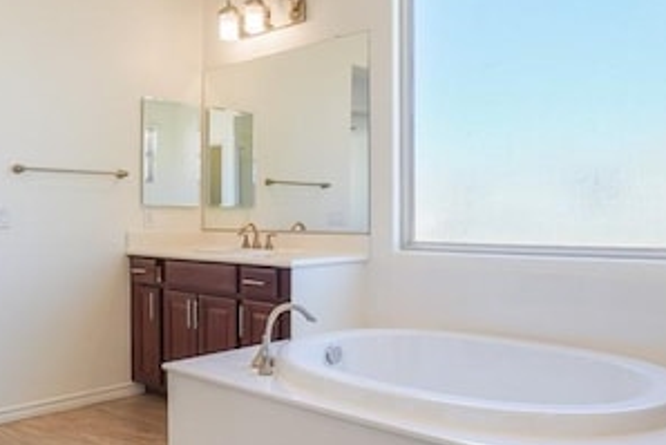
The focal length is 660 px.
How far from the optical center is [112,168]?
371 centimetres

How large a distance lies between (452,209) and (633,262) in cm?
89

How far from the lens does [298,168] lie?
363 centimetres

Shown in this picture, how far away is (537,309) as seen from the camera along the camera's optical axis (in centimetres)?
262

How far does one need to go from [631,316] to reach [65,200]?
279 centimetres

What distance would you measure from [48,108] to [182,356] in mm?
1469

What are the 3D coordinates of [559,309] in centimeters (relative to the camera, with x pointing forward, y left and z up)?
(255, -88, -34)

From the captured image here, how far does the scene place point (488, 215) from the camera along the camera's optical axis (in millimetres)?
2919

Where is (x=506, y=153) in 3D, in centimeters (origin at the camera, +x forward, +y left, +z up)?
(287, -76, 31)

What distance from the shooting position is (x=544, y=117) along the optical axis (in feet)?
8.98

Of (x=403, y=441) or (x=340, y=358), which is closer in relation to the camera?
(x=403, y=441)

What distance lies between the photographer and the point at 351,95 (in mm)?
3304

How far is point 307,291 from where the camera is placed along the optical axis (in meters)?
2.96

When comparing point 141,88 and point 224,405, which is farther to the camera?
point 141,88

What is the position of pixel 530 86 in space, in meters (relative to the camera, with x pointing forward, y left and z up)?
(2.77, -0.85, 0.59)

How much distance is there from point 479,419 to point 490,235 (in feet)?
4.40

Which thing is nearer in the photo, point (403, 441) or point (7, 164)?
point (403, 441)

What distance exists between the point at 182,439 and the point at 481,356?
116cm

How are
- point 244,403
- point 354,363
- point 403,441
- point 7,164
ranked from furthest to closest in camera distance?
1. point 7,164
2. point 354,363
3. point 244,403
4. point 403,441

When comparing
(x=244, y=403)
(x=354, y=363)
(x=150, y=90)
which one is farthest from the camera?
(x=150, y=90)

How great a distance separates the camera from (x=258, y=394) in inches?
83.6

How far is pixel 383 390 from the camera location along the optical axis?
1881 millimetres

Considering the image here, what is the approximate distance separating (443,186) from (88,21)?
7.04ft
